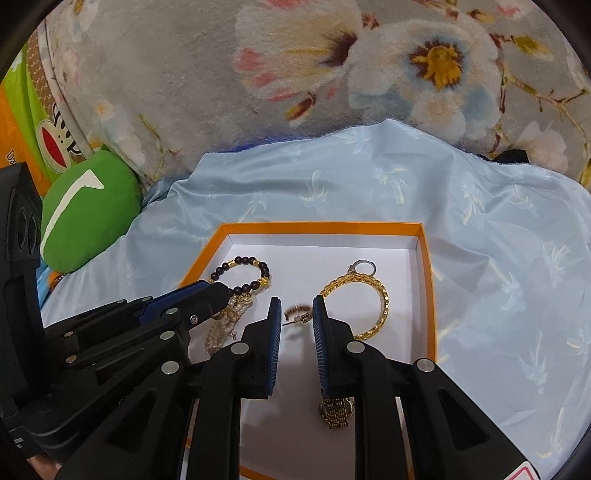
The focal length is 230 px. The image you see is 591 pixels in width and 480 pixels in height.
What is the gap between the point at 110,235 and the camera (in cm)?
37.5

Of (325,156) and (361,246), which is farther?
(325,156)

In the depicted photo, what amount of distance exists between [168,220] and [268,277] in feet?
0.781

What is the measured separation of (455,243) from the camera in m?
0.166

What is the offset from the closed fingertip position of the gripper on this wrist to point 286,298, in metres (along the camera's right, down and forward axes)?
(-0.011, 0.007, 0.064)

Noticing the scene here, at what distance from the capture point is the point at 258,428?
11.7 centimetres

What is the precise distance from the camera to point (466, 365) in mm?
109

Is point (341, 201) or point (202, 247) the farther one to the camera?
point (202, 247)

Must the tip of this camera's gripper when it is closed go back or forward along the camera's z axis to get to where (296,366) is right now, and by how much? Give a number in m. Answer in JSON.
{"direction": "forward", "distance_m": 0.019}

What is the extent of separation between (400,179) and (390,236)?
75 millimetres

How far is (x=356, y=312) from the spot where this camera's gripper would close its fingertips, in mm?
60

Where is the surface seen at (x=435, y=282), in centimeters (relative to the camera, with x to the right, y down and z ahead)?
(11.4, 2.8, 16.1)

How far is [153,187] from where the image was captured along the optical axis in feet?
1.479

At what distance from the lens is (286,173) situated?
0.879ft

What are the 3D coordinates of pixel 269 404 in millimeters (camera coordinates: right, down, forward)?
(-19, 108, 130)

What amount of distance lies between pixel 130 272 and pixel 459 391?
1.189 ft

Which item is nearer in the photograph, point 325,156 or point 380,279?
point 380,279

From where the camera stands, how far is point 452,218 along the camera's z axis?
17.4 centimetres

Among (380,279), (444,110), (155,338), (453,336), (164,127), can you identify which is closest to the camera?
(155,338)

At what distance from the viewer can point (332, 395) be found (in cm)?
6.5

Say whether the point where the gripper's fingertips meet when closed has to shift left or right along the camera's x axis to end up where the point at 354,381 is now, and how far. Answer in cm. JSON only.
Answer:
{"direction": "right", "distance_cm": 1.8}

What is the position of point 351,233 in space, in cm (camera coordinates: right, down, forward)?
(5.0, -1.3, 20.4)

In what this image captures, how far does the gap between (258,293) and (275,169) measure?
159 mm

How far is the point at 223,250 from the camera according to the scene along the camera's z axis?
0.803ft

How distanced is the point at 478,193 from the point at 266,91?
0.949 ft

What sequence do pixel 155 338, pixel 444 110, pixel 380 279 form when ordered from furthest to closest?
pixel 444 110
pixel 380 279
pixel 155 338

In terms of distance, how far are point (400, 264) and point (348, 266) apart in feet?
0.154
